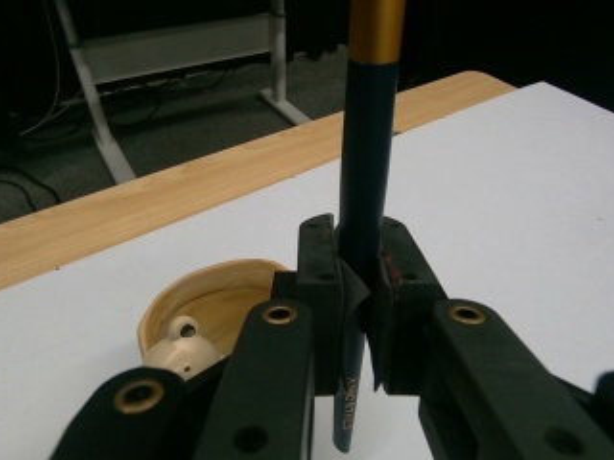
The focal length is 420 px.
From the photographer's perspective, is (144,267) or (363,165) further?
(144,267)

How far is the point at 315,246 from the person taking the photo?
94 mm

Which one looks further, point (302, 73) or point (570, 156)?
point (302, 73)

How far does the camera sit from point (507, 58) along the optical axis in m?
1.013

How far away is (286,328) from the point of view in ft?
0.227

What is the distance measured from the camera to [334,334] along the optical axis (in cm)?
7.9

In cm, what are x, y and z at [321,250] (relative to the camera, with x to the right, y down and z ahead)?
(0.3, 0.4, 9.2)

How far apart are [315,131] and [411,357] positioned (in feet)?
1.376

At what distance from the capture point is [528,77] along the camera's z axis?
38.18 inches

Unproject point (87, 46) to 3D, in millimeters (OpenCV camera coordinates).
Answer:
(-724, -604, 1354)

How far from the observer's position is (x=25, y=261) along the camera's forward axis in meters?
0.320

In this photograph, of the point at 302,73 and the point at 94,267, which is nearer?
the point at 94,267

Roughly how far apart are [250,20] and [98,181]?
0.824 m

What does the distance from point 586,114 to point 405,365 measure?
53.5 centimetres

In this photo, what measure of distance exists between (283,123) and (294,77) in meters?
0.439

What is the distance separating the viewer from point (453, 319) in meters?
0.071

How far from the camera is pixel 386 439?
219 millimetres
